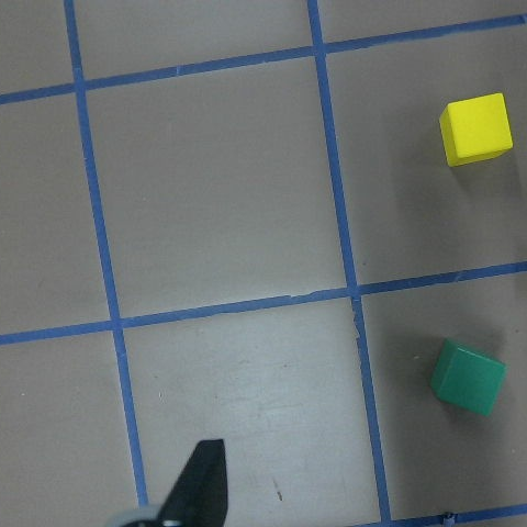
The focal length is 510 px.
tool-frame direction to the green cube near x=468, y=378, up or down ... down
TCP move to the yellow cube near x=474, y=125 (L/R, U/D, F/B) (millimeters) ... right: 104, up: 146, forward: 302
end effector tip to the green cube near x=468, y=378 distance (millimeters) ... 309
